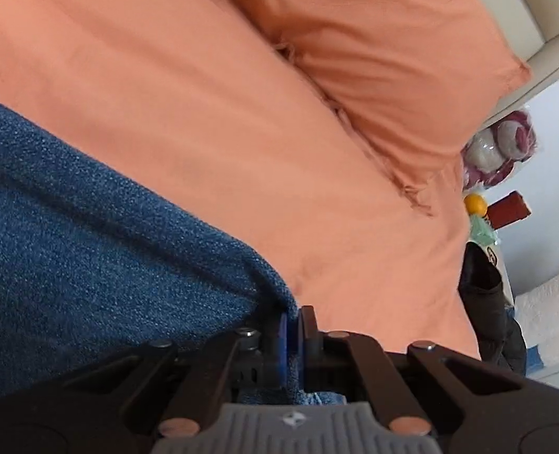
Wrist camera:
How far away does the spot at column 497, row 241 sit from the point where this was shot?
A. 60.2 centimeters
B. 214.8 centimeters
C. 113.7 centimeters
C. 113.7 centimeters
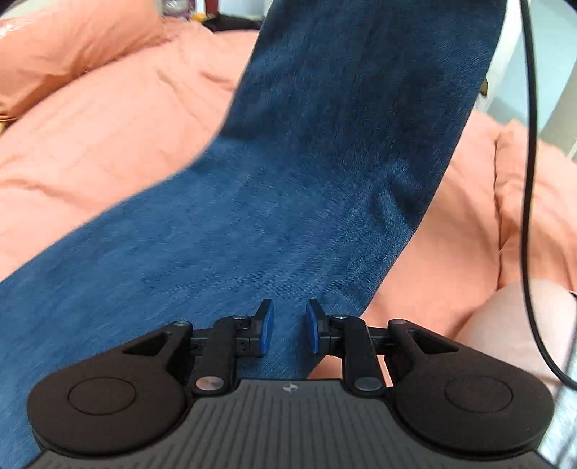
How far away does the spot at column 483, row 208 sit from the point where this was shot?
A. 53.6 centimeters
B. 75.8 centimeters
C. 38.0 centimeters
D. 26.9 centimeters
D. 26.9 centimeters
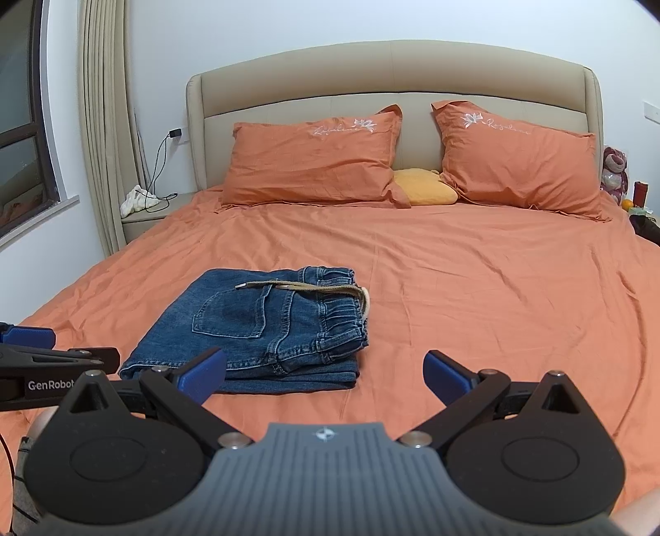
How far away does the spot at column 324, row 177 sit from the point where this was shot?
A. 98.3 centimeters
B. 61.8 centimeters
A. 98.3 centimeters
